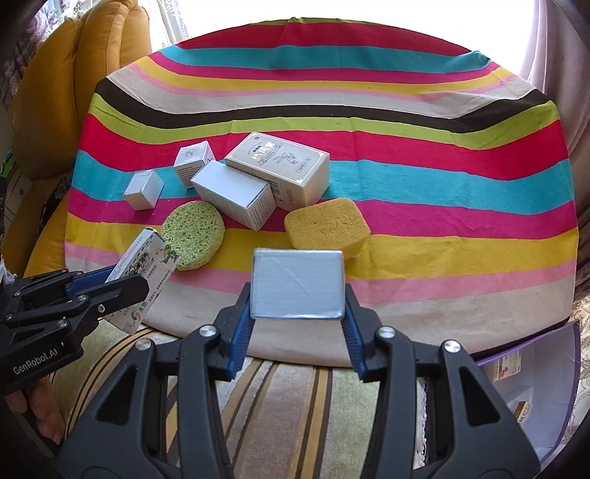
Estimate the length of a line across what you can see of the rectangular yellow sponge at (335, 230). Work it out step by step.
Actual size: about 6.6 cm
Opposite edges: (291, 243), (365, 222)
Size in pixels = sqrt((365 - 291)^2 + (243 - 222)^2) = 77 px
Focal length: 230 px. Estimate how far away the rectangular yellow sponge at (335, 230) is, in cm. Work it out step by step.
Depth = focal length * actual size / size in pixels = 230 * 6.6 / 77 = 19.7 cm
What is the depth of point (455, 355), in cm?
5.6
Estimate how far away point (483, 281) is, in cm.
17.4
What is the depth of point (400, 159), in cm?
26.8
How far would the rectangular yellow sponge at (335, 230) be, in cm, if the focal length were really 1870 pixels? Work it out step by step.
Depth = focal length * actual size / size in pixels = 1870 * 6.6 / 77 = 160.3 cm
